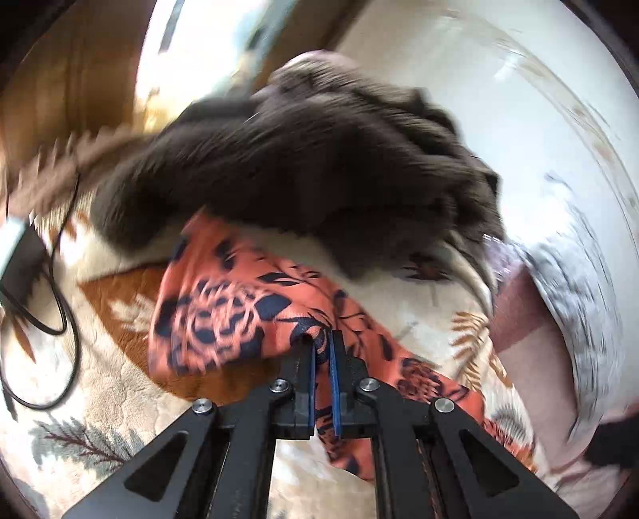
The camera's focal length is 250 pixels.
Depth of pixel (x=313, y=117) from the viewer (inches)? Roughly is fine. 6
Could you check if pixel (x=406, y=325) is closer to the camera than 20 inches? True or false? true
Guess how far pixel (x=346, y=171) is from the lens. (Unit: inches) Roughly is fine. 7
In the actual world, pixel (x=188, y=354) is how far from pixel (x=417, y=292) (inches)? Roughly is fine. 11
what is distance of pixel (x=188, y=354) to the camera
(Unit: inches) Roughly is fine. 5
Pixel (x=353, y=244) closer than pixel (x=124, y=226)? True or false? false
